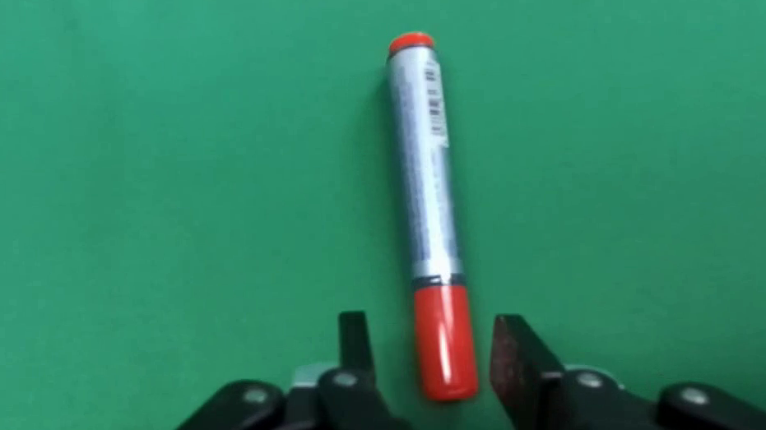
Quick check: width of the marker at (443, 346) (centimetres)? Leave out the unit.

1.6

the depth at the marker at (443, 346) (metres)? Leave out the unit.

0.203

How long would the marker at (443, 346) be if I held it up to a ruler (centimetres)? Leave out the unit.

13.4

